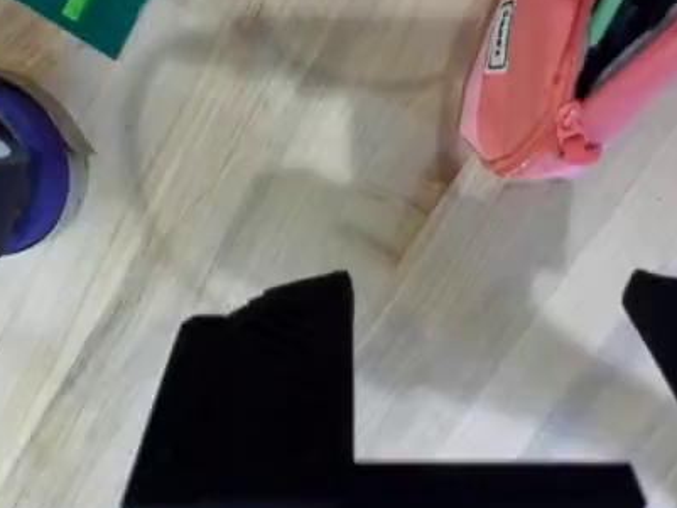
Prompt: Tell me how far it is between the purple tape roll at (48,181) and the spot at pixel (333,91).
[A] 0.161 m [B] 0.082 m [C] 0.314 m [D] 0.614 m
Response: A

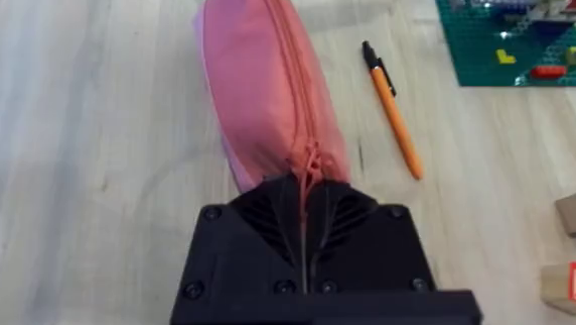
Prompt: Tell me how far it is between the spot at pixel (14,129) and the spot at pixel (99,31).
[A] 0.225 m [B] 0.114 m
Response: B

